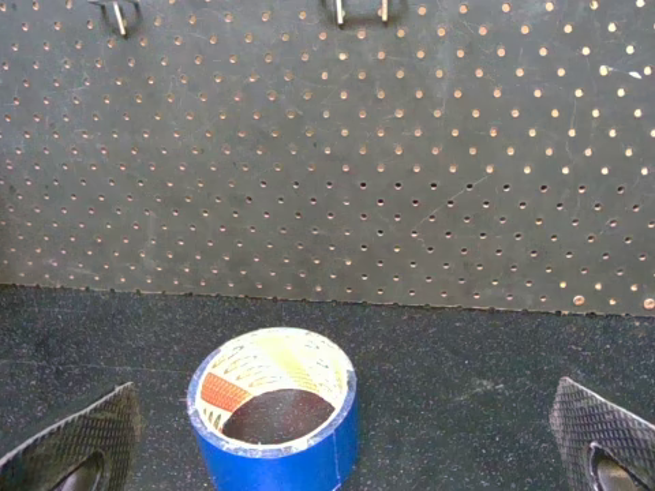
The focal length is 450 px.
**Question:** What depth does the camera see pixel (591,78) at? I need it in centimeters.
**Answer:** Its depth is about 27.1 centimeters.

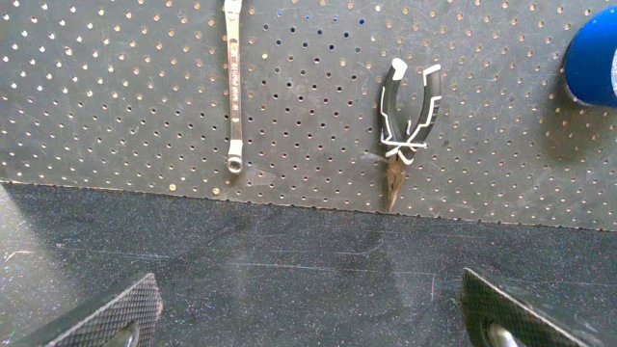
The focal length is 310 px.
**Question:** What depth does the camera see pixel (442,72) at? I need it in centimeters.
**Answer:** Its depth is about 31.0 centimeters.

